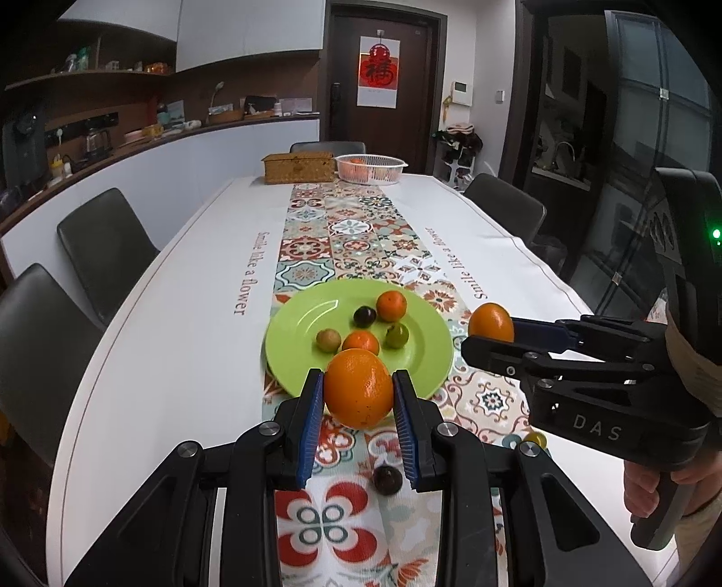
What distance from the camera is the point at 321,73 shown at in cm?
149.8

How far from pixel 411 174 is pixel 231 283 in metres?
0.964

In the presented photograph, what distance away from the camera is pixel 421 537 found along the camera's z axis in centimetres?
16.7

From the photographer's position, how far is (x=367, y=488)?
204mm

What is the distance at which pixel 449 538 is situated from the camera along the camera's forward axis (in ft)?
0.134

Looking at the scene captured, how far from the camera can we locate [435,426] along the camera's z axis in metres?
0.078

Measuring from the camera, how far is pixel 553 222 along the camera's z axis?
192.9cm

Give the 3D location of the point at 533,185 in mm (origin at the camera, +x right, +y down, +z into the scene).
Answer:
(1363, -936, 1687)

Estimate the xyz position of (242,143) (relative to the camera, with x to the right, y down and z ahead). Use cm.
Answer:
(-78.1, -110.3, 152.4)

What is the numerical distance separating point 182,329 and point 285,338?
16.7cm

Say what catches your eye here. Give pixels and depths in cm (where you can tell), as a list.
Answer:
- green plate [312,325]
- orange [359,389]: 10.5 cm
- yellowish fruit [535,438]
- woven box [299,168]: 88.0 cm
- dark plum [387,480]: 19.3 cm
- white basket [371,168]: 85.8 cm

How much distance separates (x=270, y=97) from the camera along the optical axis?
152.8 centimetres

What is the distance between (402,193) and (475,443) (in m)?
0.891

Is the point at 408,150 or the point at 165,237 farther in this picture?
the point at 408,150

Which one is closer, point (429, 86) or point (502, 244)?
point (502, 244)

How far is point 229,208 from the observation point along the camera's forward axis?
2.346ft

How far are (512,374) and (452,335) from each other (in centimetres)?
24.2

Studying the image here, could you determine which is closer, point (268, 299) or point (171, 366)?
point (171, 366)
